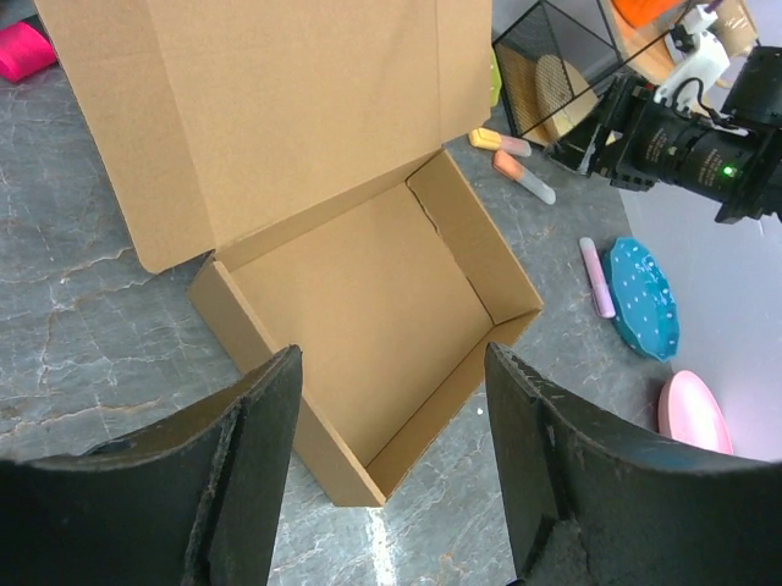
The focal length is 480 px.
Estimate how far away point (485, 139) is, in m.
0.589
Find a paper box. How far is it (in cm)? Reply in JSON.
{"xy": [270, 133], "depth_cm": 28.9}
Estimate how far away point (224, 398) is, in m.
0.100
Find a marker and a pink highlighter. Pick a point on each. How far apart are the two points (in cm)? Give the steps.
Marker: pixel (506, 164), depth ≈ 59.8 cm
Pink highlighter: pixel (601, 296), depth ≈ 65.3 cm
Offset in the image plane ≈ 21.8 cm
Depth offset = 65.3 - 59.8 = 5.5 cm
Total distance = sqrt(offset in the image plane^2 + depth offset^2) = sqrt(21.8^2 + 5.5^2) = 22.5 cm
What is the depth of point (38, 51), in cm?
29.4
